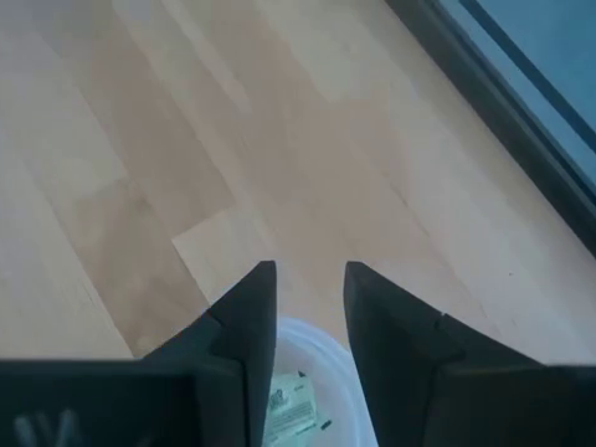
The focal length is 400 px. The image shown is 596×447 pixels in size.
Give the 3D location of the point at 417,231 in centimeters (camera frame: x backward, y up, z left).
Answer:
(-26.4, -0.5, -7.6)

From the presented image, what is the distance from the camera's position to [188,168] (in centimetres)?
24.3

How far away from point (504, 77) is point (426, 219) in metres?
0.131

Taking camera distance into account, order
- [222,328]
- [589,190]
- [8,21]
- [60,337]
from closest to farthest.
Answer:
[222,328]
[60,337]
[8,21]
[589,190]

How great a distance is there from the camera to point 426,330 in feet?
0.229

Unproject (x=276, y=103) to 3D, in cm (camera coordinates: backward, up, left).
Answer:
(-27.2, 8.1, 1.5)

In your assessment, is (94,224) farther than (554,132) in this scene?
No

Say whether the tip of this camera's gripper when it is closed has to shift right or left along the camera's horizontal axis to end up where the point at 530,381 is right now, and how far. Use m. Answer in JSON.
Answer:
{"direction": "right", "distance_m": 0.020}

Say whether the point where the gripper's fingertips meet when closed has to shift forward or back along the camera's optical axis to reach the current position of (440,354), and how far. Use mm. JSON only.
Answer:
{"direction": "back", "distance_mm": 47}

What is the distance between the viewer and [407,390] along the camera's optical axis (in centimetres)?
6.9

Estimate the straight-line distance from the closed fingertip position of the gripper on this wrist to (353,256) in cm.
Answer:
14.2

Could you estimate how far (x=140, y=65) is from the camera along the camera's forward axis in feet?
0.849

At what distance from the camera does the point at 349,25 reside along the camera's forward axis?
31.1 centimetres

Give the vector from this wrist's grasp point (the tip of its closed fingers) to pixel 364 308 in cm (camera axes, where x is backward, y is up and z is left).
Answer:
(2.2, 0.0, -1.1)

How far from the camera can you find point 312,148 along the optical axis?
0.267 meters

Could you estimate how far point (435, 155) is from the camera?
0.941 feet

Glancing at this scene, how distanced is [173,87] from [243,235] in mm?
110

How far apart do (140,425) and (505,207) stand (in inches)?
11.66

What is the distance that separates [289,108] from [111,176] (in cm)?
12.3

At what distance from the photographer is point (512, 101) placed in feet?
0.983

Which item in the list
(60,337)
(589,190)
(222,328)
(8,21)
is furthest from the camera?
(589,190)

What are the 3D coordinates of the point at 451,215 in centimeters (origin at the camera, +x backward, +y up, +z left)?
(-27.3, 0.5, -10.1)

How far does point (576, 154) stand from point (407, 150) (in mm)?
120

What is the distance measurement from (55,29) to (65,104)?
0.195 ft

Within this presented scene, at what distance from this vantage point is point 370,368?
0.283 ft

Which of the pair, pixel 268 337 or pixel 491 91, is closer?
pixel 268 337

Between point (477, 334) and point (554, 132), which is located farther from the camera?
point (554, 132)
